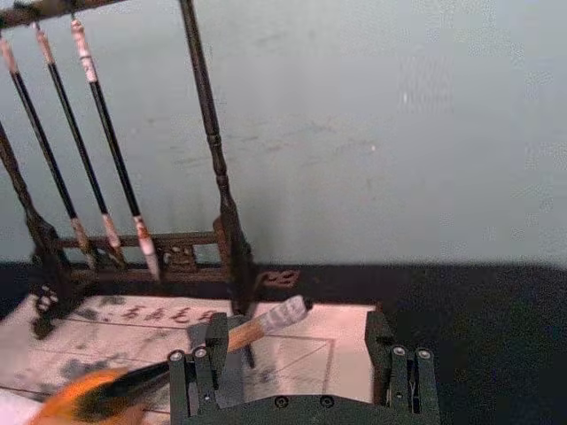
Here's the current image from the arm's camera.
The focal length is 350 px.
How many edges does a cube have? 12 edges
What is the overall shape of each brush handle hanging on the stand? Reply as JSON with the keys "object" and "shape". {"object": "hanging brush handle", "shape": "long, thin and straight"}
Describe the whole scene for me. A dark wooden stand with several brushes hanging from it stands on the left of a black surface, in front of a plain pale blue-grey wall. Pale paper with dark marks and ruled lines lies in front of it. Two black gripper fingers reach in from the bottom, with a blurry brush-like object and something orange near them.
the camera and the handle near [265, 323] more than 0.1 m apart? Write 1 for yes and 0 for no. 1
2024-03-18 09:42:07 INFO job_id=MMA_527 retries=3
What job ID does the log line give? MMA_527
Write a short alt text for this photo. A gripper over a dark table with brushes hanging from a carved wooden stand and a sheet of paper with writing on it.
